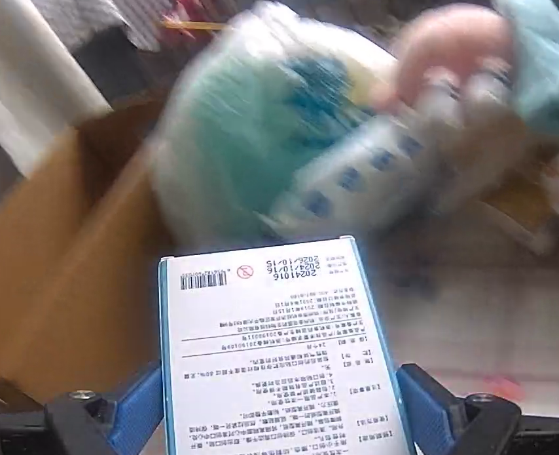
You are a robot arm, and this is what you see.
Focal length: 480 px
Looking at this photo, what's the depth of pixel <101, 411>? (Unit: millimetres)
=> About 93 mm from the camera.
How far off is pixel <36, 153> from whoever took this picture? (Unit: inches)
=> I'd say 39.8 in.
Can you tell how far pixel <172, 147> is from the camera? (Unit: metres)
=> Depth: 0.401 m.
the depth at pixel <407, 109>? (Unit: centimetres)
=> Pixel <407, 109> sits about 35.4 cm away.
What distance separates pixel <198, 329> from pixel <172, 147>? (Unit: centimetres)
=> Roughly 29.8 cm in a straight line.
